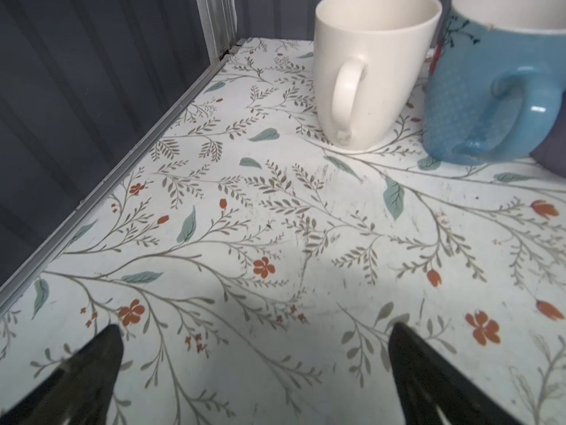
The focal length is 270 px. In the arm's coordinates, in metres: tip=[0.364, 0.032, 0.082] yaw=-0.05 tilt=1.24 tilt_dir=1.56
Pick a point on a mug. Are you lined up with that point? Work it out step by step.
Mug: at (383, 45)
Where the gripper would land if lowered vertically: (267, 383)
Offset right in the image ≈ 0.087 m
Offset up in the image ≈ 0.147 m
Image right, in the arm's axes = (cos(yaw), sin(yaw)) = (cos(-0.05), sin(-0.05)) = (0.999, -0.050)
Image up, in the arm's axes = (-sin(yaw), cos(yaw)) = (0.050, 0.999)
Move = offset right × image right + offset up × image up = 0.087 × (0.999, -0.050) + 0.147 × (0.050, 0.999) = (0.094, 0.143) m
New position = tip + move = (0.364, 0.032) + (0.094, 0.143) = (0.458, 0.175) m
Length of the move = √(0.094² + 0.143²) = 0.171 m
Lined up (within 0.02 m)? 0.171 ≥ 0.02, so no
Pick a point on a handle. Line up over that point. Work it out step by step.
Handle: at (351, 73)
Where the gripper would land if lowered vertically: (267, 383)
Offset right in the image ≈ 0.064 m
Offset up in the image ≈ 0.129 m
Image right, in the arm's axes = (cos(yaw), sin(yaw)) = (cos(-0.05), sin(-0.05)) = (0.999, -0.050)
Image up, in the arm's axes = (-sin(yaw), cos(yaw)) = (0.050, 0.999)
Move = offset right × image right + offset up × image up = 0.064 × (0.999, -0.050) + 0.129 × (0.050, 0.999) = (0.070, 0.126) m
New position = tip + move = (0.364, 0.032) + (0.070, 0.126) = (0.434, 0.158) m
Length of the move = √(0.070² + 0.126²) = 0.144 m
Already lined up (within 0.02 m)? 0.144 ≥ 0.02, so no
